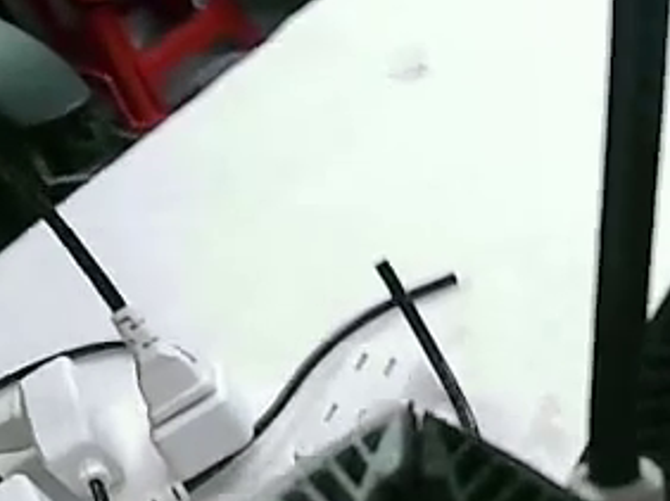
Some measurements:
The point at x=538, y=352 sits 37.2 cm from the camera.
The point at x=157, y=414 sits 37.2 cm from the camera.
The point at x=659, y=252 sits 38.3 cm from the camera.
